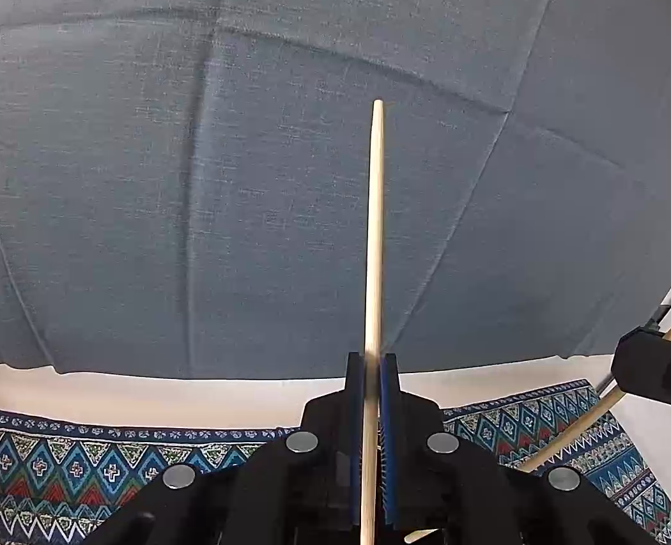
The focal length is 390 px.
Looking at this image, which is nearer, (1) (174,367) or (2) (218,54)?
(2) (218,54)

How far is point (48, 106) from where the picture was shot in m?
0.173

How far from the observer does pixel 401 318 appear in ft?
1.218

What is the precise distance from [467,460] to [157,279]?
0.262 meters

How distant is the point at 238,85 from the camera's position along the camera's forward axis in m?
0.202

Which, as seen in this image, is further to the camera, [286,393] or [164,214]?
[286,393]

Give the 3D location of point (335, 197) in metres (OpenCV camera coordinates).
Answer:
(-0.001, -0.052, 0.266)

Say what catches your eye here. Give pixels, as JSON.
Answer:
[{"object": "pale wooden chopstick", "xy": [374, 236]}, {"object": "blue patterned cloth", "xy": [38, 473]}]

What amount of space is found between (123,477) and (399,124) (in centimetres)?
34.7

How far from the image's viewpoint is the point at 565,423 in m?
0.447

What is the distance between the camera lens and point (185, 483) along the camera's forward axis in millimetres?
65

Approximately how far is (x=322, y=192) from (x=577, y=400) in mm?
511

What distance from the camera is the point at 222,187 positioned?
0.241 m

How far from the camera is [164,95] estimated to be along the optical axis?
0.193 meters

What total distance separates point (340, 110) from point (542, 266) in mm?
281

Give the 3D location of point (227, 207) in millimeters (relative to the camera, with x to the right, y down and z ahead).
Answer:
(-72, -42, 251)

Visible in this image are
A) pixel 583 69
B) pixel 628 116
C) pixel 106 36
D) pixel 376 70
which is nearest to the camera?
pixel 106 36

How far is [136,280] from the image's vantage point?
0.888ft
